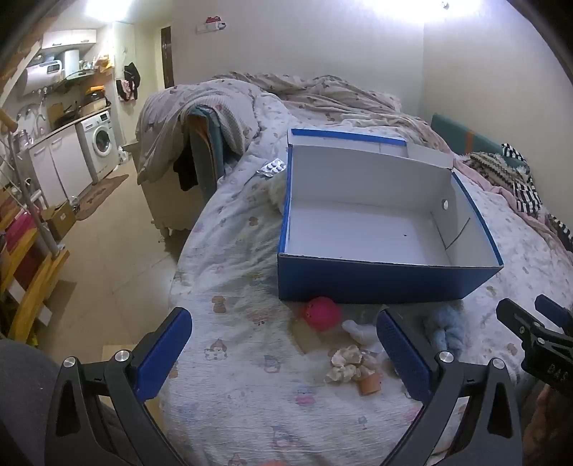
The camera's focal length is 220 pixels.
Shifting the blue box located at (380, 222) onto where the pink soft toy located at (321, 313) is means going, along the camera's axes, 0.145 meters to the left, 0.128 meters down and 0.145 meters back.
Compared with the small white soft toy located at (365, 334), the blue box located at (380, 222) is, in distance from the camera, farther.
The answer for where the blue box located at (380, 222) is vertically in the image relative to the small white soft toy located at (365, 334) is up.
